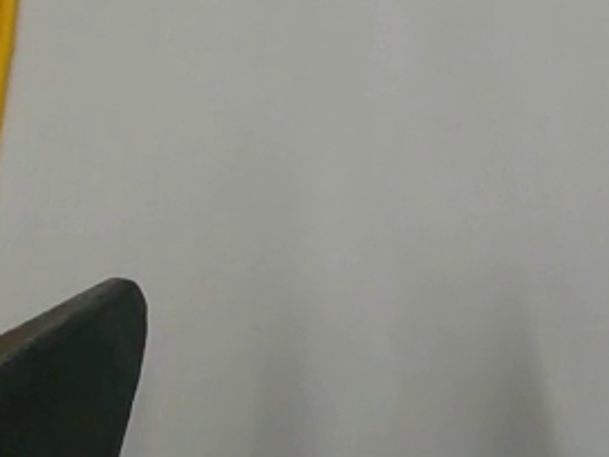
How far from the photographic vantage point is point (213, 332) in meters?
0.232

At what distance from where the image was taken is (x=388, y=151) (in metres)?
0.254

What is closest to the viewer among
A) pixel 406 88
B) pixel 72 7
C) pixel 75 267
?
pixel 75 267

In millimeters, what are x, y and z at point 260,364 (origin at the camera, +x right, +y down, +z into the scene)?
(-10, 34, 227)

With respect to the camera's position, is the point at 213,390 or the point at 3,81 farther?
the point at 3,81

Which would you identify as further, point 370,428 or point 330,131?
point 330,131

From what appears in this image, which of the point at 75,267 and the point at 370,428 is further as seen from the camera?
the point at 75,267

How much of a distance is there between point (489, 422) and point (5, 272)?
0.435 ft

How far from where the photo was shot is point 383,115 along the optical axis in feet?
0.855

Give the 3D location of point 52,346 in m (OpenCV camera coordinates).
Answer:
(-0.032, 0.015, 0.120)

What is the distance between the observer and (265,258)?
0.241 meters

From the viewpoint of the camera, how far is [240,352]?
0.229 meters

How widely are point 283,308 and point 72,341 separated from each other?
0.112 m

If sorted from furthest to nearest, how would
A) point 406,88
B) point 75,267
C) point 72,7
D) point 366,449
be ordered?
point 72,7 > point 406,88 > point 75,267 > point 366,449

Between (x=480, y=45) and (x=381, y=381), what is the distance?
113 millimetres

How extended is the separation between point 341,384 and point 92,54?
132 millimetres

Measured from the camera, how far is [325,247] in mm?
241

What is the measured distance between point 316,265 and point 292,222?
0.015 m

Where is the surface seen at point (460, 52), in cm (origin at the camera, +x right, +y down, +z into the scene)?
(4.9, -5.5, 27.0)

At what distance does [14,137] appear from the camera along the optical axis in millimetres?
267

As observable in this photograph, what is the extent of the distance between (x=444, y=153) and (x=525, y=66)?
1.65 inches

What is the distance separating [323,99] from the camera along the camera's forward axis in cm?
26.5

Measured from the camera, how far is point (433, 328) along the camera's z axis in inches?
8.97
